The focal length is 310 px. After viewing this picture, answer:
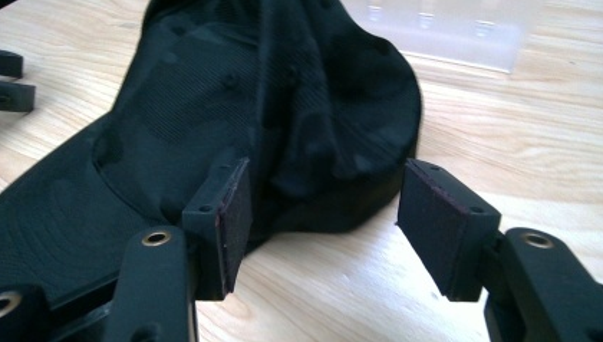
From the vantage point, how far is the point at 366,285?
0.495ft

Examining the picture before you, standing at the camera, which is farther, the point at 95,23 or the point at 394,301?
the point at 95,23

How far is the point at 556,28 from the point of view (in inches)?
9.82

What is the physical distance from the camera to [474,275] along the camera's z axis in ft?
0.249

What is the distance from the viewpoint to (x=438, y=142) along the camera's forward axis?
0.196 meters

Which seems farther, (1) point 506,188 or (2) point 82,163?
(2) point 82,163

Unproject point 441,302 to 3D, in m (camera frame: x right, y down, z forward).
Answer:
(0.064, 0.060, 0.142)

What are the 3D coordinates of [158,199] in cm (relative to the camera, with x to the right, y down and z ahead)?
(-7.4, 1.4, 16.1)

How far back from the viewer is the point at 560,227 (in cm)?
15.6

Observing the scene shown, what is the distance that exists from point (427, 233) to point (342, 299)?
7.6cm

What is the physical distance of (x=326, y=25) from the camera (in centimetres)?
14.3

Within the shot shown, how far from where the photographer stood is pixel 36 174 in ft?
0.692

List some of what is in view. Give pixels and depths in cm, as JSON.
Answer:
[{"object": "black fabric baseball cap", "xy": [270, 107], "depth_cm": 13.5}]

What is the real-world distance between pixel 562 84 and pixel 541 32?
6.4 cm

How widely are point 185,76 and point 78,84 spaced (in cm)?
19.2

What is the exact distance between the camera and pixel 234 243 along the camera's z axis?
8.3cm

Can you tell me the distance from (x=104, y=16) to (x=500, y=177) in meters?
0.429

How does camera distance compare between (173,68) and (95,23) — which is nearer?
(173,68)
